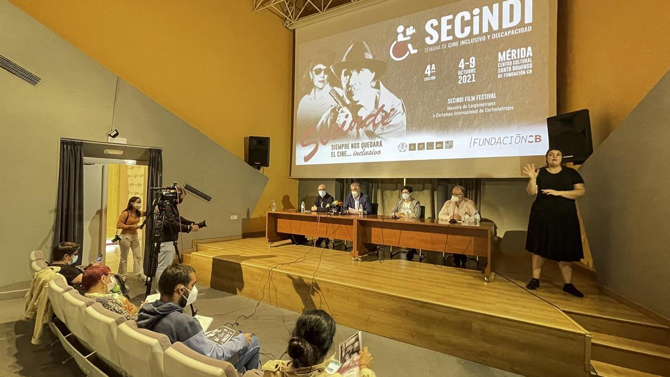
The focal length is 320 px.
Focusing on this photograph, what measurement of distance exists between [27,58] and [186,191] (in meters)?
2.44

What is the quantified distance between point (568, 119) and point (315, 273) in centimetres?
329

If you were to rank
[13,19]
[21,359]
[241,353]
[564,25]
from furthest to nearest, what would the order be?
[564,25]
[13,19]
[21,359]
[241,353]

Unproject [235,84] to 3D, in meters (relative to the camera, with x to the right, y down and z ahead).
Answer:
(-1.97, -2.06, 6.40)

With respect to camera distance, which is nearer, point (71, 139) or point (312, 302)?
point (312, 302)

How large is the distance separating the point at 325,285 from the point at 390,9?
4771 millimetres

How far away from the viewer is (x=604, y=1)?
4.02m

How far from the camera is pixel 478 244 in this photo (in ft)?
11.9

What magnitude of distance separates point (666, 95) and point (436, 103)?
285cm

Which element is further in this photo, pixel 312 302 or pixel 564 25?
pixel 564 25

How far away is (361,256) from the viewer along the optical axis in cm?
457

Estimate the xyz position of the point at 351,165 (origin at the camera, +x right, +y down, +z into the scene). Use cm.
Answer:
(31, -42, 601)

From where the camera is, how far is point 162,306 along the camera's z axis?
1711 millimetres

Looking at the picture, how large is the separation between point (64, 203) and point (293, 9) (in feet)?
18.3

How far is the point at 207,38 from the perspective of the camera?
5.89 m

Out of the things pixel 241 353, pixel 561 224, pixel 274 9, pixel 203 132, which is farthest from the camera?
pixel 274 9

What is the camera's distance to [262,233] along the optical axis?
6.74 m

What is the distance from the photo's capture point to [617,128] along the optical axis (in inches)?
120

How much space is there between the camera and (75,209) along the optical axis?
13.4 ft

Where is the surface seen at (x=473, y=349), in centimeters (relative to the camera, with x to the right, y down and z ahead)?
(111, 129, 260)

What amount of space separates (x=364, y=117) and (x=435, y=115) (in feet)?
4.17

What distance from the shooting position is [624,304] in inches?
113

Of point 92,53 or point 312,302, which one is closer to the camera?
point 312,302
